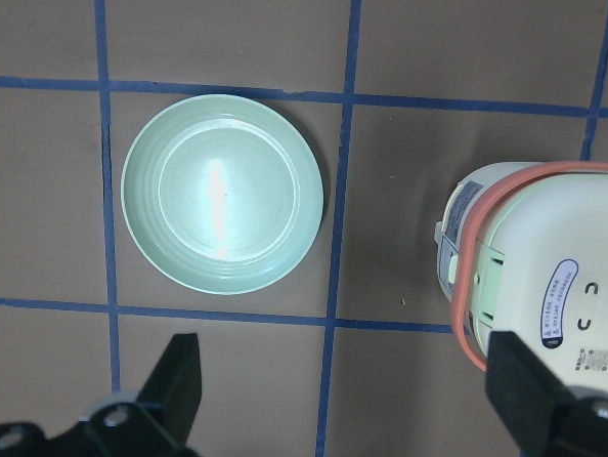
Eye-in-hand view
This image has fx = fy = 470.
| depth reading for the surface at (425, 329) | 512 millimetres |
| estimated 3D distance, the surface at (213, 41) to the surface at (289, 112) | 101 millimetres |
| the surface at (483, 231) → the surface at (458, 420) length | 284 millimetres |
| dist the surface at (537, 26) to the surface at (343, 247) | 288 millimetres |
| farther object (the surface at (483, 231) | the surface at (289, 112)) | the surface at (289, 112) |
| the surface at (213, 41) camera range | 466 millimetres |
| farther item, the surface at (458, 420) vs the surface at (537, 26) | the surface at (458, 420) |
